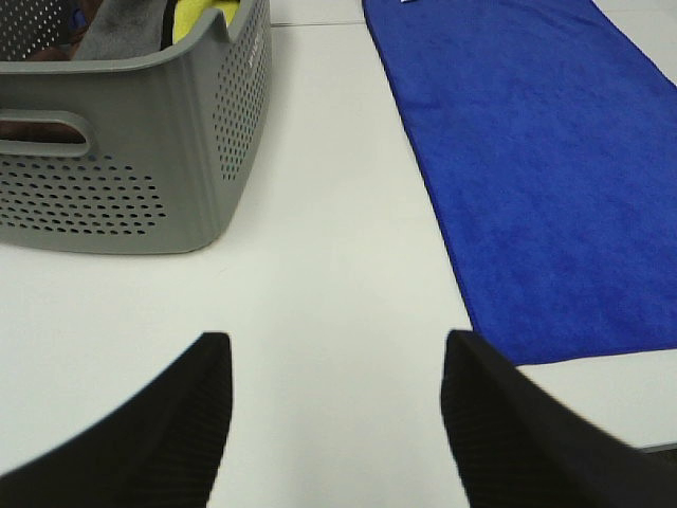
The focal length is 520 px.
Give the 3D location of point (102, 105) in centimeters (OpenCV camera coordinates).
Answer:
(-13.5, -7.2, 30.3)

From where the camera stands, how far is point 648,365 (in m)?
0.391

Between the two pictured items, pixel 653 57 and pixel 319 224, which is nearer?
pixel 319 224

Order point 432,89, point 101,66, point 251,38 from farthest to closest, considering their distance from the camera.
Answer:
point 432,89
point 251,38
point 101,66

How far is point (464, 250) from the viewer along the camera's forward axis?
1.489ft

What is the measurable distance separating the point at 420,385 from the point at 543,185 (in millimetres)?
246

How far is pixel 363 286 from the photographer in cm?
42.7

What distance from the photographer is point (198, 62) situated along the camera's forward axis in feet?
1.051

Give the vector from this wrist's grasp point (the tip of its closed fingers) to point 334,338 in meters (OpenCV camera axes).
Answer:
(-0.001, 0.050, 0.275)

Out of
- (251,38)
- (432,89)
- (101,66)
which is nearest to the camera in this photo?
(101,66)

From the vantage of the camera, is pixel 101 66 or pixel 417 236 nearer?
pixel 101 66

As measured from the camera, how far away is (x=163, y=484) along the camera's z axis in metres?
0.076

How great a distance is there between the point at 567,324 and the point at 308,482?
232 mm

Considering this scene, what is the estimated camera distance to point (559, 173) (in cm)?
51.6

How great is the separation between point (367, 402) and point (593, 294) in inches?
8.35

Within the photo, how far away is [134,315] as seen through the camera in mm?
405

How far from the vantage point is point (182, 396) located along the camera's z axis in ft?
0.286

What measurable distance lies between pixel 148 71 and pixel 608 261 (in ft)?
1.284

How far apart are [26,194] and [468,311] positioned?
338mm

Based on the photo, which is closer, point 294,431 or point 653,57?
point 294,431

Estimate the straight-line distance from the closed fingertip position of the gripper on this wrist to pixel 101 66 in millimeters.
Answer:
235

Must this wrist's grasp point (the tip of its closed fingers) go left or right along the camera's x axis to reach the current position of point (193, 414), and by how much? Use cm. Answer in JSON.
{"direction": "left", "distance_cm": 2.5}

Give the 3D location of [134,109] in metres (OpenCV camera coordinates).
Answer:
(-0.118, -0.071, 0.307)

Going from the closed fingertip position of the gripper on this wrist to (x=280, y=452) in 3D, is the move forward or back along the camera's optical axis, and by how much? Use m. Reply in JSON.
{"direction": "forward", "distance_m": 0.220}

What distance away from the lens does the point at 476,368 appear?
0.322 feet

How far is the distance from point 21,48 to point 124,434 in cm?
57.9

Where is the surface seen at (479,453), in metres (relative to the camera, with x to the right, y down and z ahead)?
(0.026, 0.041, 0.097)
